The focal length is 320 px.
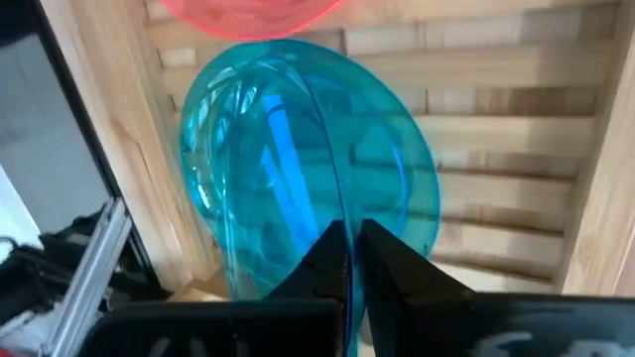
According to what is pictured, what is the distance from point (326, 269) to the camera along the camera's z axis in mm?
70

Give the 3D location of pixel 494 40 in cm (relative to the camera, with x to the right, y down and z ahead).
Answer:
(6.5, -5.3, 12.2)

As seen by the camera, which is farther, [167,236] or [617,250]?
[167,236]

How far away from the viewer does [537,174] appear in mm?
135

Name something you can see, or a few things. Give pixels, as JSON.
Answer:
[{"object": "teal plate", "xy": [298, 169]}]

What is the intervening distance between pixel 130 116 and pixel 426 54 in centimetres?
20.6

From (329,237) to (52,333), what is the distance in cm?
30.9

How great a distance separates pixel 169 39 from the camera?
187 mm

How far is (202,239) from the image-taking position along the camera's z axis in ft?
0.841

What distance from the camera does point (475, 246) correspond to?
6.25 inches

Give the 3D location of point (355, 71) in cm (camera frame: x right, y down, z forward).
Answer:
(1.4, -4.8, 14.1)

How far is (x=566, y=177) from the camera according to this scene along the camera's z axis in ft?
0.430

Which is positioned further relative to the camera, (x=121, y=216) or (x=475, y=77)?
(x=121, y=216)

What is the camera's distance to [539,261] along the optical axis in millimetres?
149

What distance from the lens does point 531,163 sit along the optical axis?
0.133m

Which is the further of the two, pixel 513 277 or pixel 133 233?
pixel 133 233

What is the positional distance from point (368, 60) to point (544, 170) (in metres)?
0.088

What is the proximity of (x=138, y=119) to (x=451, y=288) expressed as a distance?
237 mm
